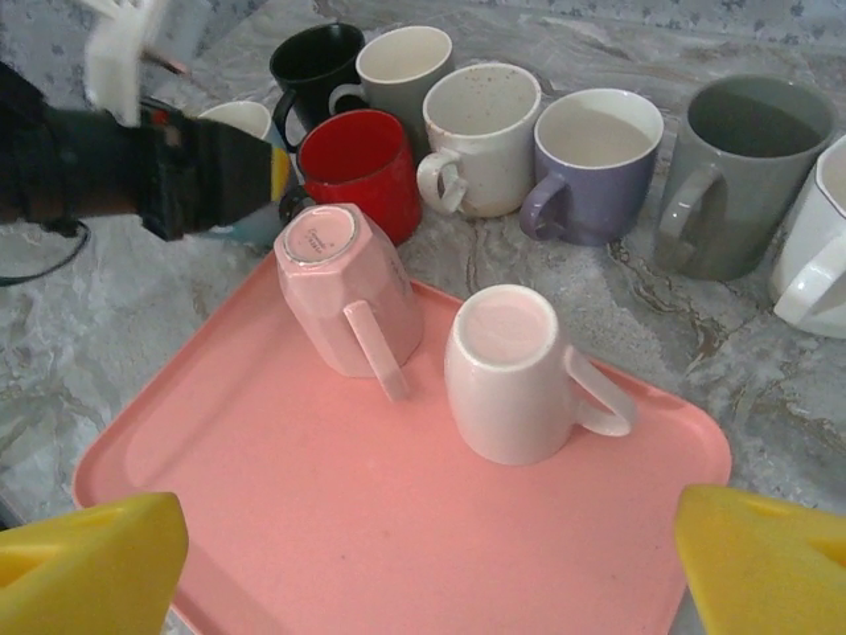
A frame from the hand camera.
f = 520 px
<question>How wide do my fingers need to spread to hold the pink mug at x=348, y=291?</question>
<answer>7.5 cm</answer>
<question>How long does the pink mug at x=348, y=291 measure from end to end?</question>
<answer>13.4 cm</answer>
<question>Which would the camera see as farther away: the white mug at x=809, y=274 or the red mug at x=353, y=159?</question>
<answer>the red mug</answer>
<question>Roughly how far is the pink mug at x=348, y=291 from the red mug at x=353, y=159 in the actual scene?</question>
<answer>18.2 cm</answer>
